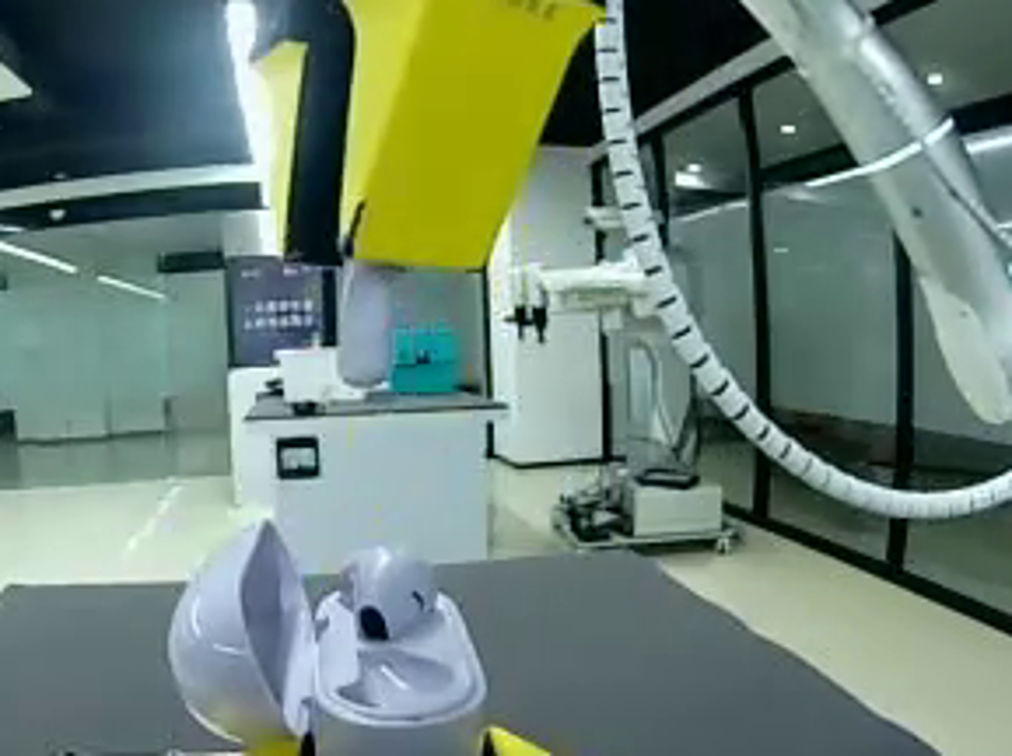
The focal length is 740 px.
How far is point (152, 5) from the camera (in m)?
2.807
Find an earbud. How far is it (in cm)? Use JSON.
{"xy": [390, 589], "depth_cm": 10.8}
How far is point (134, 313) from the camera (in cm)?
482.2
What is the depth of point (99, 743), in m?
0.395
